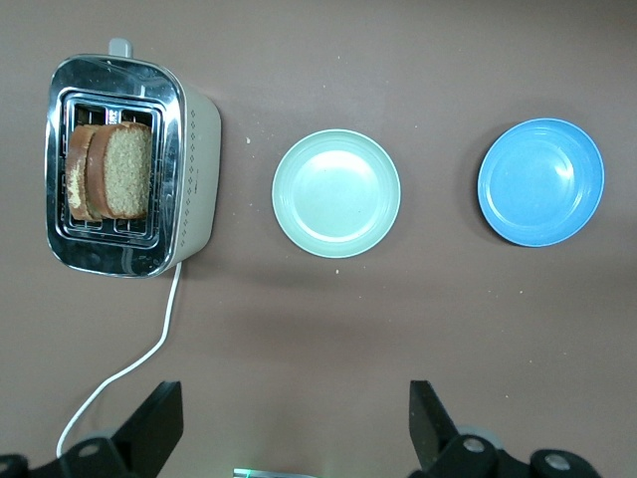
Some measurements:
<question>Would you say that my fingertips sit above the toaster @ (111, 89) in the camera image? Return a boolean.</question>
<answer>false</answer>
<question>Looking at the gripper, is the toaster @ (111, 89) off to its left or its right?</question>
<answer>left</answer>
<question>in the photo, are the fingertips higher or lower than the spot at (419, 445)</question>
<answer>higher</answer>
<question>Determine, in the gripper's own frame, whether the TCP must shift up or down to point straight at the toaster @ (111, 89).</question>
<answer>up</answer>
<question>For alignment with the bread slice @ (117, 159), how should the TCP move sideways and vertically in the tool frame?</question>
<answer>20.8cm left, then 12.9cm up</answer>
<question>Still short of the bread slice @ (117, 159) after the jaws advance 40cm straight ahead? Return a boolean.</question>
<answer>false</answer>
